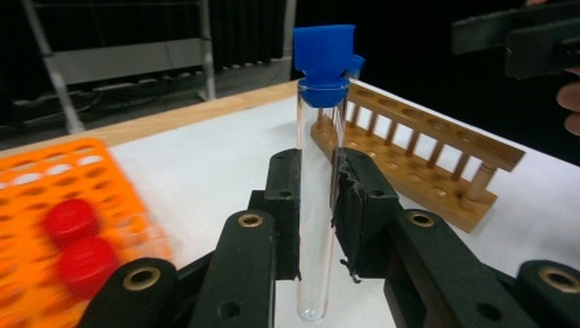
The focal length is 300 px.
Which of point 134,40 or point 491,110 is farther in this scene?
point 134,40

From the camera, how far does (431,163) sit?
1.167ft

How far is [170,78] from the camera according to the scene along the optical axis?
6.963 feet

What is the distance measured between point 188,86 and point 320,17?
43.98 inches

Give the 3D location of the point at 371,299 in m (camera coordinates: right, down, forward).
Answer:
(0.063, 0.105, 0.229)

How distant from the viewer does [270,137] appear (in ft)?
1.368

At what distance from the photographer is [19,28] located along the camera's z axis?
4.940 feet

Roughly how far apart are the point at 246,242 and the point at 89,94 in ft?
7.127

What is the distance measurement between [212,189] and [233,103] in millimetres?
265

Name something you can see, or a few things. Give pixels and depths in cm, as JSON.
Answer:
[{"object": "blue cap", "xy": [323, 56], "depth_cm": 6.6}]

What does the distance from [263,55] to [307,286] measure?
261.7cm

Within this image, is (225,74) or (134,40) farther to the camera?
(225,74)

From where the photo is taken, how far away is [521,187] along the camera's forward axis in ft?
1.198

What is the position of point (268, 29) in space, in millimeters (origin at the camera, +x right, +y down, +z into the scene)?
(-176, -1108, 2424)

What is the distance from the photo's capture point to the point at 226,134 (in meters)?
0.412

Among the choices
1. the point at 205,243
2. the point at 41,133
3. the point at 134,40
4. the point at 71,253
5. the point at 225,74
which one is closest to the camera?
the point at 71,253

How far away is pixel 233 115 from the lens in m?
0.461

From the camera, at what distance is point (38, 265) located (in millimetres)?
178
